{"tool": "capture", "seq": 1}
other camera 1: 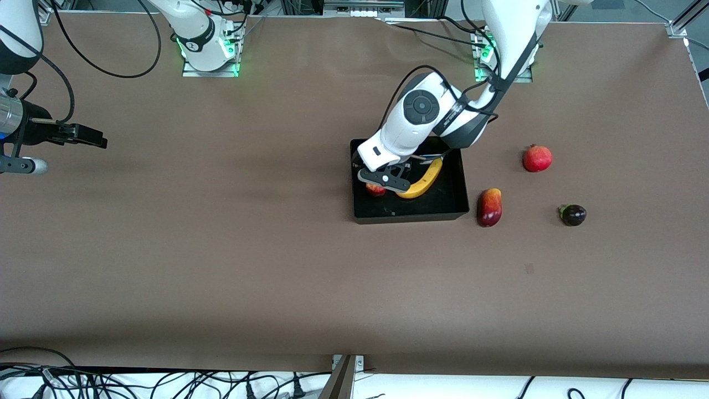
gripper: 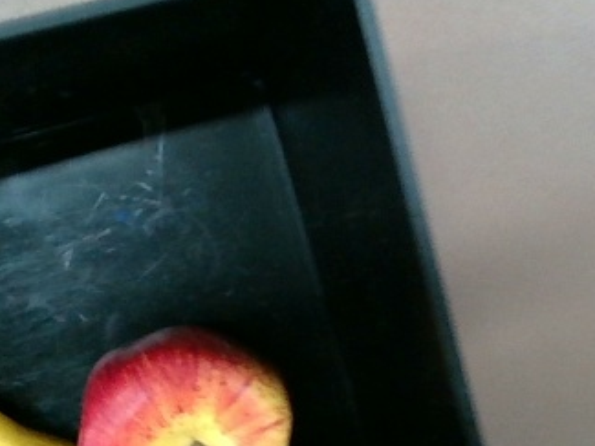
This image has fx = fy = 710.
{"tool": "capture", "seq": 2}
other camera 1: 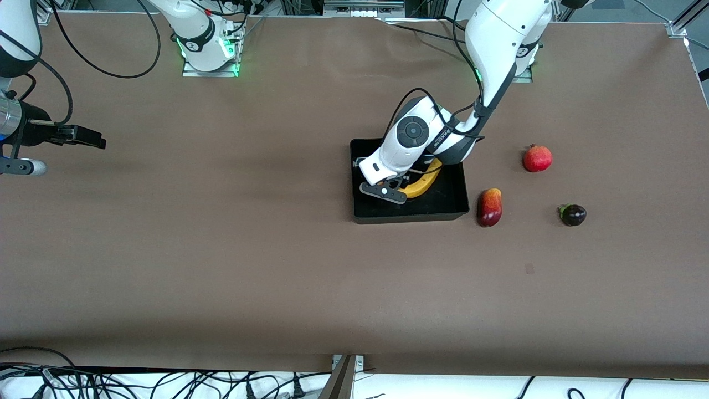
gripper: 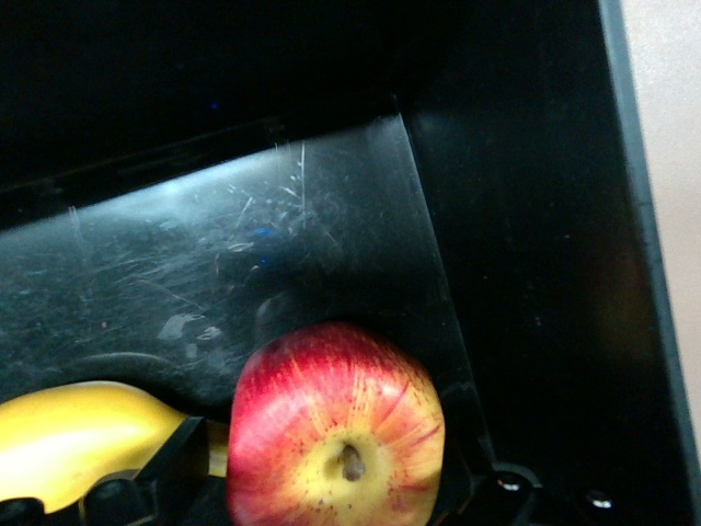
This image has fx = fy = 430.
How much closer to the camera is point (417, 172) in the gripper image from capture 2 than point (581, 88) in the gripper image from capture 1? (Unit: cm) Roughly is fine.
12

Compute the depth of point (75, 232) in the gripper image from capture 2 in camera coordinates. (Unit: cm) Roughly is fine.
15

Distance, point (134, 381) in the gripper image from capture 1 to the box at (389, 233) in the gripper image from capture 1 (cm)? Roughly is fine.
8

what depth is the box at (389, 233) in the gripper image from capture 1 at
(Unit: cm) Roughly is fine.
19

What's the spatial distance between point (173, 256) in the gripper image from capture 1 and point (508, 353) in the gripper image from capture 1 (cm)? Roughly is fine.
14

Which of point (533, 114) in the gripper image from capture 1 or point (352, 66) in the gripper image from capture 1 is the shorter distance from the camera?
point (352, 66) in the gripper image from capture 1

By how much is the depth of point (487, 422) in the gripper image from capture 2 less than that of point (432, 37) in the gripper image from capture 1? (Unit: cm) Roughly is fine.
9

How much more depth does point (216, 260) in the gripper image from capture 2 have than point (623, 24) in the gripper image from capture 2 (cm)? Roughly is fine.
9

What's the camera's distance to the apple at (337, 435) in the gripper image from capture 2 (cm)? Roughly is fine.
11

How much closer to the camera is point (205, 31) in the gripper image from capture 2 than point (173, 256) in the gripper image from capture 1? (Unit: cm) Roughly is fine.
16

